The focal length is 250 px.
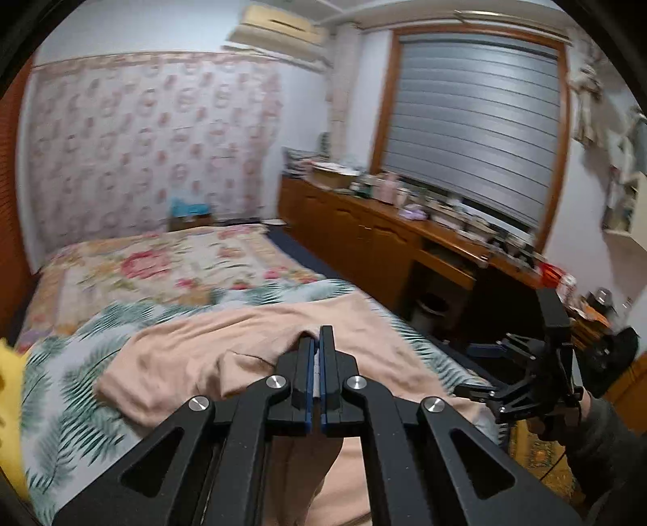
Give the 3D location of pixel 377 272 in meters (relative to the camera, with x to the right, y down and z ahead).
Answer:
(0.386, 0.000, 1.569)

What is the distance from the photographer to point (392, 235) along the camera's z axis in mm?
1429

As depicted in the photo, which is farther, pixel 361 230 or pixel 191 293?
pixel 361 230

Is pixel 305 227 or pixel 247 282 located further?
pixel 305 227

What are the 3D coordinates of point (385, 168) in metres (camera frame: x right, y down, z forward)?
(0.570, -0.853, 1.895)

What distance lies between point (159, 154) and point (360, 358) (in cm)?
197.2

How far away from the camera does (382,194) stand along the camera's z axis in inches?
68.15

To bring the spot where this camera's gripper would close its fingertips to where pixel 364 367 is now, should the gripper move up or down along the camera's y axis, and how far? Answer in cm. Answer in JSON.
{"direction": "down", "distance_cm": 10.2}

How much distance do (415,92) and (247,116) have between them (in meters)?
1.38

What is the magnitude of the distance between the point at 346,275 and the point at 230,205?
116.5cm

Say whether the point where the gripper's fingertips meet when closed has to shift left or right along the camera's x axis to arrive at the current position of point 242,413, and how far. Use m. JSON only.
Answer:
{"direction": "left", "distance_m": 0.022}

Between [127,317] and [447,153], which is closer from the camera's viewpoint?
[127,317]

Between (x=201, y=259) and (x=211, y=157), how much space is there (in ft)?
3.77

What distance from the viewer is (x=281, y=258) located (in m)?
1.23

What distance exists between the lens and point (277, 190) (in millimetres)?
2286

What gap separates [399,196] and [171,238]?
148.5 cm

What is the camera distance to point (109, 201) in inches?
53.23

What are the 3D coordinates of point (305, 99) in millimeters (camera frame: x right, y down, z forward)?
(-105, -1629, 1963)

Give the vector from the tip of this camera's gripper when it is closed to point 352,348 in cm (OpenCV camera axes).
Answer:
(5.4, 8.2, 23.8)

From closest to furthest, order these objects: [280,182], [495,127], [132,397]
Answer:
[132,397]
[495,127]
[280,182]

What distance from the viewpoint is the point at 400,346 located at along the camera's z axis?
390mm

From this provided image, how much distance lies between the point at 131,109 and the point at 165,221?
0.99 meters

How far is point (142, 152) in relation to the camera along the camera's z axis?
1.37 meters

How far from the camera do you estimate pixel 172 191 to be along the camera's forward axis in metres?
1.69

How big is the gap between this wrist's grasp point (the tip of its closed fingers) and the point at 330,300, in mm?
346

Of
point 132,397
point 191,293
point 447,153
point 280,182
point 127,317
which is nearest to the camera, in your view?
point 132,397

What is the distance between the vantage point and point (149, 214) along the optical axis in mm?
1627
